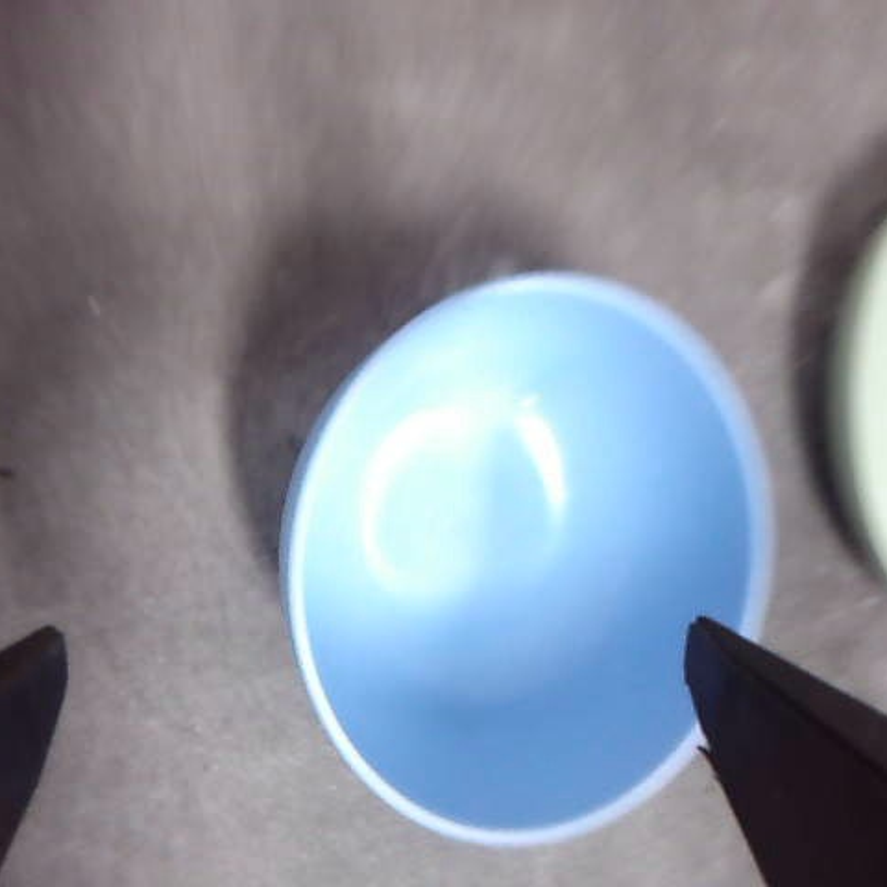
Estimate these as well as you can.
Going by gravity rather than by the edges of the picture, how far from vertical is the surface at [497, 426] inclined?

53 deg

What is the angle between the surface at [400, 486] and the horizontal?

3 deg

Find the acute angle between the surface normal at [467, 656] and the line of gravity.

23 deg

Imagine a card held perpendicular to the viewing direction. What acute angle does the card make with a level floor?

27 deg

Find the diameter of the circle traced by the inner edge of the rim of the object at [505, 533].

13.4 cm

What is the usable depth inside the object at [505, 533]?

5.1 cm

